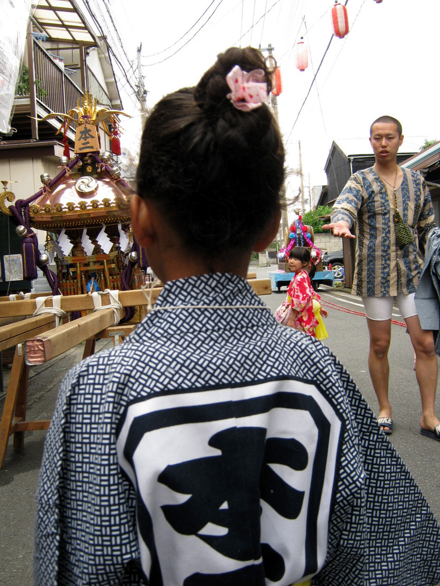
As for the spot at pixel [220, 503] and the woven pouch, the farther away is the woven pouch.
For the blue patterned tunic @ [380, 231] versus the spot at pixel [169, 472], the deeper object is the blue patterned tunic @ [380, 231].
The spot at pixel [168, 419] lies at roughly 198 centimeters from the camera.
